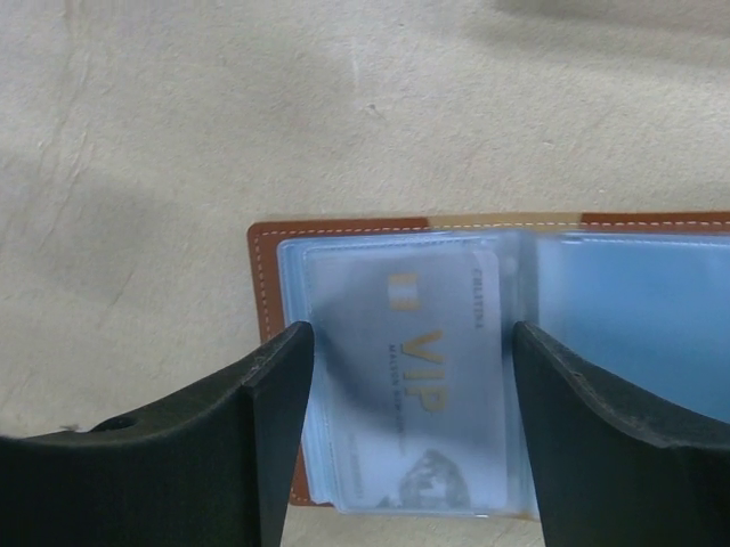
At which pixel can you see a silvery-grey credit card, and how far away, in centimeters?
(426, 376), 15.0 centimeters

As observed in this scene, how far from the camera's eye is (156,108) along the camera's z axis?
0.541 feet

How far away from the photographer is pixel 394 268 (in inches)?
5.73

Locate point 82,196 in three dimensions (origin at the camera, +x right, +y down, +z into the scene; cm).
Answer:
(-9.6, -2.6, 18.1)

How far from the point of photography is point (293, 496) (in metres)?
0.179

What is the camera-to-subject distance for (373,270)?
0.484 ft

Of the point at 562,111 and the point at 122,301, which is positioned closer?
the point at 562,111

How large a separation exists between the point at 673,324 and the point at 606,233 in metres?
0.031

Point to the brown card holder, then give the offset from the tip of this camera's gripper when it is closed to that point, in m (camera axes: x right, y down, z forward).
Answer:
(665, 308), offset (0.068, -0.008, -0.022)

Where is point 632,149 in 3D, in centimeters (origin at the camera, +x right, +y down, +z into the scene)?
(7.3, -3.4, 12.9)

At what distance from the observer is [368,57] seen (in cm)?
14.3

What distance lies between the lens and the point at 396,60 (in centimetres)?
14.1

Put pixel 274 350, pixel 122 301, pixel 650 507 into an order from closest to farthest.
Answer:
pixel 650 507
pixel 274 350
pixel 122 301

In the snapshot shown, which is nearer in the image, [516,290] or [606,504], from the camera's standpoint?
[606,504]

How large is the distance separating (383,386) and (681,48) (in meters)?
0.125

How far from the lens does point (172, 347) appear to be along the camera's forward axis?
0.610 ft

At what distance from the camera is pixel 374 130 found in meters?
0.147

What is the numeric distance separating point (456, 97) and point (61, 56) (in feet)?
0.421

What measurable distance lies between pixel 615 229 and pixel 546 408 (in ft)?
0.189
